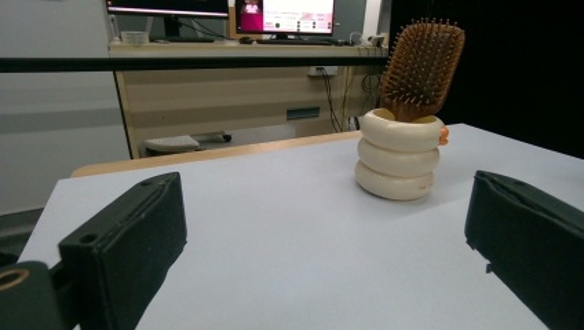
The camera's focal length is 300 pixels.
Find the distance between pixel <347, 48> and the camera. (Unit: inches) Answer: 64.1 in.
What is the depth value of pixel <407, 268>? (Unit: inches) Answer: 10.5 in.
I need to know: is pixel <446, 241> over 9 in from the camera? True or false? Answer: True.
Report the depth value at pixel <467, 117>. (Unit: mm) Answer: 1156 mm.
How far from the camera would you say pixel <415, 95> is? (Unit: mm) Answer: 377 mm.
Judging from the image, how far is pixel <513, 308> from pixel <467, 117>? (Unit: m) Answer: 1.098 m.
